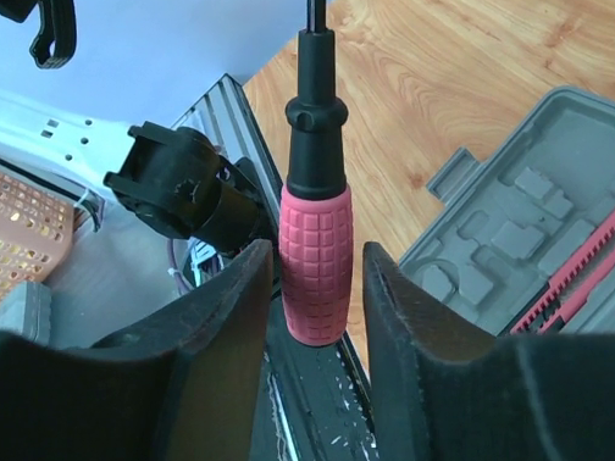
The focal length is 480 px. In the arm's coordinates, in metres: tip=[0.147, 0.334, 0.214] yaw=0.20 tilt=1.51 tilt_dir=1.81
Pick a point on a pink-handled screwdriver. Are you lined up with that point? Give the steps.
Pink-handled screwdriver: at (317, 225)
Where the gripper would land if lowered straight down: (316, 253)
Offset right in the image ≈ 0.013 m
Offset up in the image ≈ -0.003 m
Image right, in the arm's axes = (cos(yaw), sin(yaw)) = (cos(0.20), sin(0.20)) = (0.980, 0.199)
Image up, in the arm's axes = (-sin(yaw), cos(yaw)) = (-0.199, 0.980)
Move = offset right * image right + offset up * image up = 0.013 * (0.980, 0.199) + (-0.003) * (-0.199, 0.980) = (0.013, 0.000) m
Target = tip + move = (0.147, 0.334) + (0.013, 0.000) = (0.160, 0.334) m
Length of the move = sqrt(0.013^2 + 0.000^2) = 0.013 m
Lined up (within 0.02 m)? 0.013 < 0.02, so yes
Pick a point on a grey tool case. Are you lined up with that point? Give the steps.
Grey tool case: at (526, 206)
Where the gripper would land if lowered straight down: (316, 253)
Offset right in the image ≈ 0.037 m
Offset up in the image ≈ 0.110 m
Image right, in the arm's axes = (cos(yaw), sin(yaw)) = (cos(0.20), sin(0.20)) = (0.980, 0.199)
Image up, in the arm's axes = (-sin(yaw), cos(yaw)) = (-0.199, 0.980)
Move = offset right * image right + offset up * image up = 0.037 * (0.980, 0.199) + 0.110 * (-0.199, 0.980) = (0.014, 0.115) m
Target = tip + move = (0.147, 0.334) + (0.014, 0.115) = (0.161, 0.449) m
Length of the move = sqrt(0.014^2 + 0.115^2) = 0.116 m
Lined up (within 0.02 m)? 0.116 >= 0.02, so no
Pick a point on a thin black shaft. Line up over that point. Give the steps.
Thin black shaft: at (317, 20)
Where the gripper would land if lowered straight down: (316, 253)
Offset right in the image ≈ 0.037 m
Offset up in the image ≈ 0.028 m
Image right, in the arm's axes = (cos(yaw), sin(yaw)) = (cos(0.20), sin(0.20)) = (0.980, 0.199)
Image up, in the arm's axes = (-sin(yaw), cos(yaw)) = (-0.199, 0.980)
Move = offset right * image right + offset up * image up = 0.037 * (0.980, 0.199) + 0.028 * (-0.199, 0.980) = (0.031, 0.035) m
Target = tip + move = (0.147, 0.334) + (0.031, 0.035) = (0.178, 0.369) m
Length of the move = sqrt(0.031^2 + 0.035^2) = 0.047 m
Already lined up (within 0.02 m)? 0.047 >= 0.02, so no
